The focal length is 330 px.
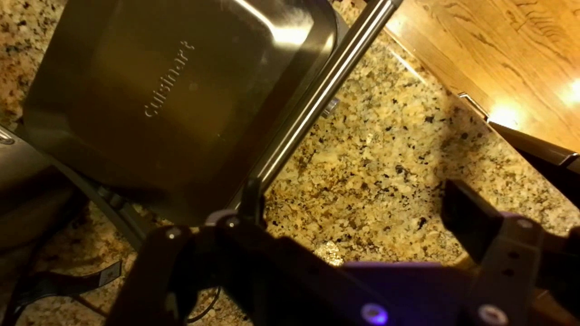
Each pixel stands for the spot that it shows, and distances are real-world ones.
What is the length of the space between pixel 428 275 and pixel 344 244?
0.443 metres

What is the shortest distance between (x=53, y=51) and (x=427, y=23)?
1.294m

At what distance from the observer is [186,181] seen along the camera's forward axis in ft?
1.184

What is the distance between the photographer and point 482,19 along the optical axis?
1.270 m

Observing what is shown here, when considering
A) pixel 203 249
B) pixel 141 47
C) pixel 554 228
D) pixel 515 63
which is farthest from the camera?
pixel 515 63

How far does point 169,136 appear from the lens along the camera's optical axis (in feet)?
1.150

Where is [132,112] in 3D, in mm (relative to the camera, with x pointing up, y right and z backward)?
(54, -164, -345)

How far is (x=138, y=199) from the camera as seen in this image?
366 mm

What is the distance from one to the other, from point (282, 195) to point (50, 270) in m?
0.410

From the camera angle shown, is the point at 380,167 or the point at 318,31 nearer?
the point at 318,31

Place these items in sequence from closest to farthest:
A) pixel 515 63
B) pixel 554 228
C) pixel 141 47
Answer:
1. pixel 141 47
2. pixel 554 228
3. pixel 515 63

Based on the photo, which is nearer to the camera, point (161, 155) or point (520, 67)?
point (161, 155)

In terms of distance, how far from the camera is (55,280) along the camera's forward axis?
43.0 centimetres

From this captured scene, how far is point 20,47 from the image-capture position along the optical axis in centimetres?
44.5

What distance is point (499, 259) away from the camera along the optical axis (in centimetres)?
9.2

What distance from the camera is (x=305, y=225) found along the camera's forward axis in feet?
1.695

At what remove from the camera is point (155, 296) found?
0.274ft

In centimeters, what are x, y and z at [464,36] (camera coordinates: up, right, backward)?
(49.5, 67.2, -129.2)

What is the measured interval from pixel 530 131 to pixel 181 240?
5.417 feet

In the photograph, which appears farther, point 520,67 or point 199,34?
point 520,67

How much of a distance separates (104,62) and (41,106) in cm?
8.3

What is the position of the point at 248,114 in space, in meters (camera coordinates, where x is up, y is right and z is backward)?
(0.052, -0.045, -0.348)

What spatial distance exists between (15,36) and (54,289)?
1.104 feet
